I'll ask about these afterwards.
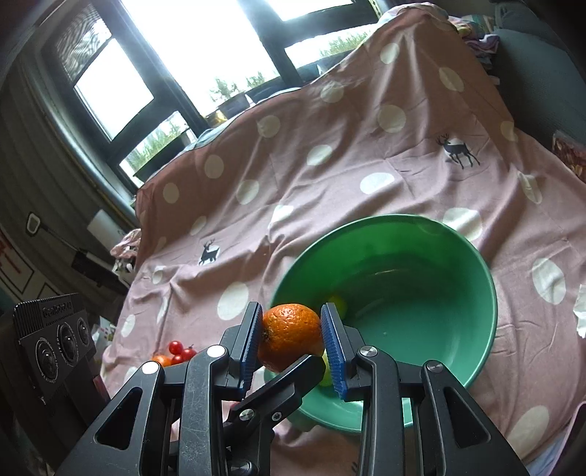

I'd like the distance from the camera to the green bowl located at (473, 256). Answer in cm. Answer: 14.7 cm
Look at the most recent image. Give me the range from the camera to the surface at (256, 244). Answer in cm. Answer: 38.1 cm
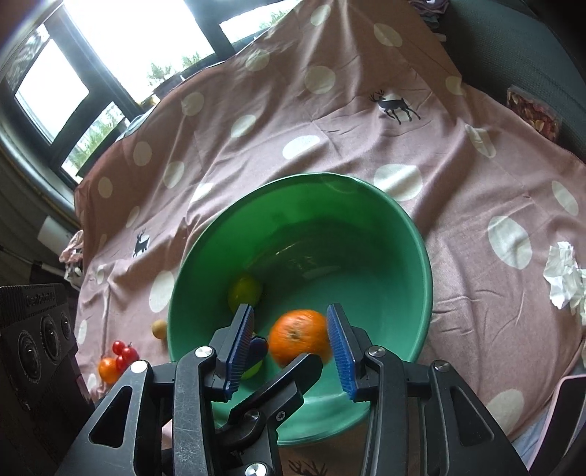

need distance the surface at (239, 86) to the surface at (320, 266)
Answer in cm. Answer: 49.2 cm
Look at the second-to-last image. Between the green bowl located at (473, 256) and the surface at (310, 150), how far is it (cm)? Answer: 46.4 cm
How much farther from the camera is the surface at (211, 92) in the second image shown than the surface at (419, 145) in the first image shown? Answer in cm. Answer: 6.2 cm
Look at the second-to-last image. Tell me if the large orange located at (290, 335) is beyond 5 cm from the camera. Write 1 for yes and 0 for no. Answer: 1
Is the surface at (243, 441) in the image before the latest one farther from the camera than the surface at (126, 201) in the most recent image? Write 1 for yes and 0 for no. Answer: 0
